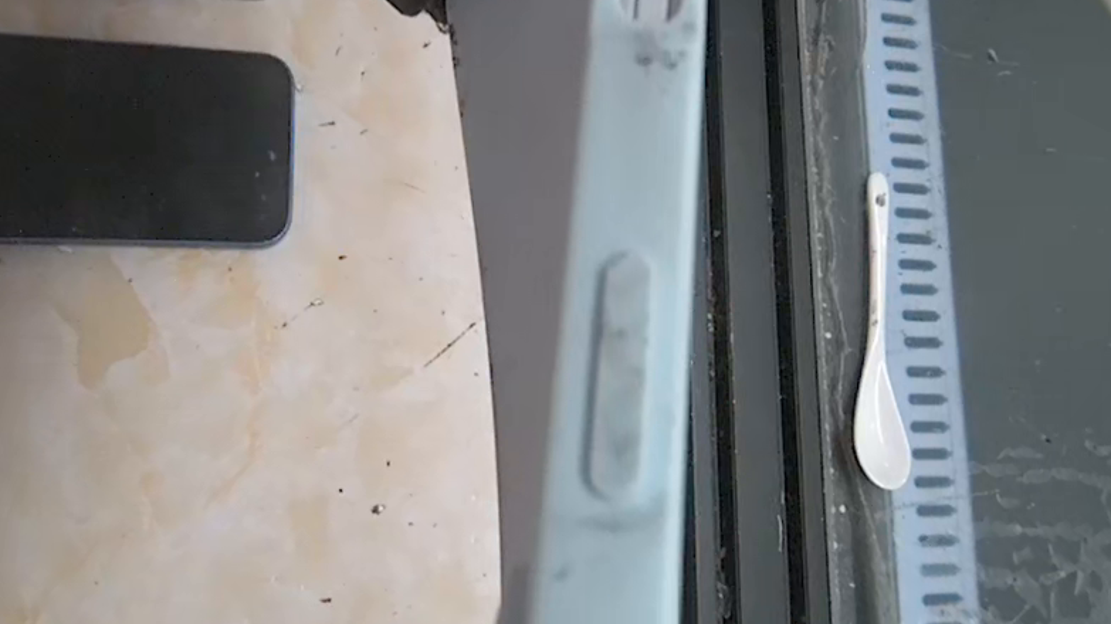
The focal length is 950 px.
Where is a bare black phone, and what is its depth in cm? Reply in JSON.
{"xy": [13, 141], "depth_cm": 34.0}
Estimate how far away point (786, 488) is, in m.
0.399
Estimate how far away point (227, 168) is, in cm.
35.7
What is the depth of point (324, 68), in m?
0.380
